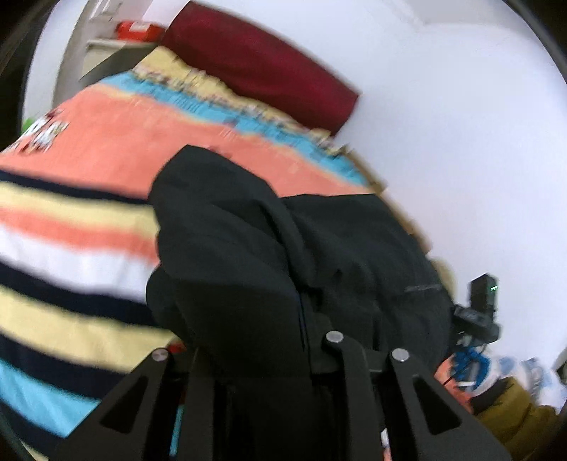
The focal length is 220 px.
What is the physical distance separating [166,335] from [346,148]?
166.2cm

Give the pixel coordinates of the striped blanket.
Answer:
[71, 248]

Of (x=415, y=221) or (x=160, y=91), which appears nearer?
(x=160, y=91)

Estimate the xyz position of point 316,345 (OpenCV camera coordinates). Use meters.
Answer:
(0.015, 0.046, 0.086)

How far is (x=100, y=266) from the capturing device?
0.179 meters

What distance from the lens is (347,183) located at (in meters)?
1.110

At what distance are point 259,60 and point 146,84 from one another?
725mm

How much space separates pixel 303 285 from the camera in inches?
4.67

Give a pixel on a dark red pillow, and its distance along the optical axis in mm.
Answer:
(263,67), 1046 mm

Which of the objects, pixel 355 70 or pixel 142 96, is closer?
pixel 142 96

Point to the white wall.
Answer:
(460,124)

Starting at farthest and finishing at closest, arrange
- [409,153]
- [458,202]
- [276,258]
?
[409,153] → [458,202] → [276,258]

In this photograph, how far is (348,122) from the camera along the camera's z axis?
1527mm

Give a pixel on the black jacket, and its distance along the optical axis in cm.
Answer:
(283, 248), 12.3 cm

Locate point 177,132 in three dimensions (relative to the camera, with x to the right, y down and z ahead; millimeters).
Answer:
(-286, -292, 500)

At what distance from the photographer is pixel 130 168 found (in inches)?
11.51

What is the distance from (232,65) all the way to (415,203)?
1.329 m

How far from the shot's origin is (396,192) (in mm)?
1115

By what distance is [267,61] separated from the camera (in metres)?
1.021

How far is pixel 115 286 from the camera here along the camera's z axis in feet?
0.579

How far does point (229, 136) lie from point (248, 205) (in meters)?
0.658
